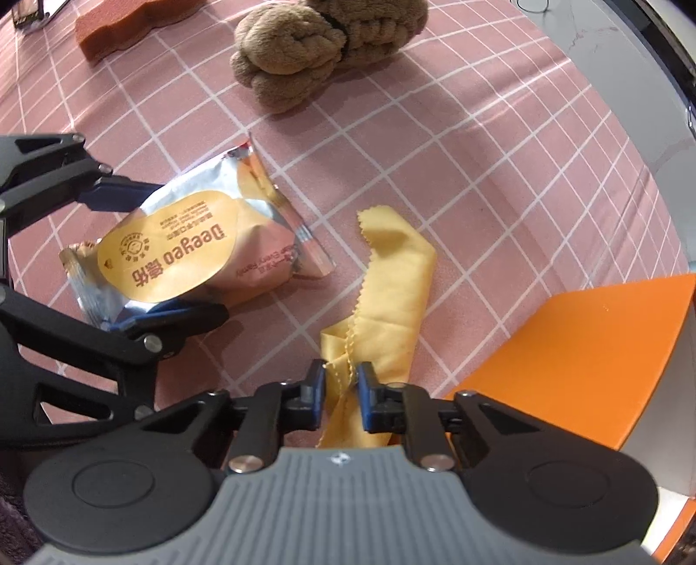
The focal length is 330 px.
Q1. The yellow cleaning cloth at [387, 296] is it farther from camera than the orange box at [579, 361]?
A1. Yes.

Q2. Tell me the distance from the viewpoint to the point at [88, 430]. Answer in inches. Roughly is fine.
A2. 3 in.

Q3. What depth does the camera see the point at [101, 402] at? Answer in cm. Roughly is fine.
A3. 7 cm.

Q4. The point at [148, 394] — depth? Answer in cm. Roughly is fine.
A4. 9 cm.

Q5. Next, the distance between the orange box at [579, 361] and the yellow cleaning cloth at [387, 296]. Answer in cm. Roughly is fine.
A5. 10 cm.

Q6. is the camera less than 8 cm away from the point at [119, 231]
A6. No.

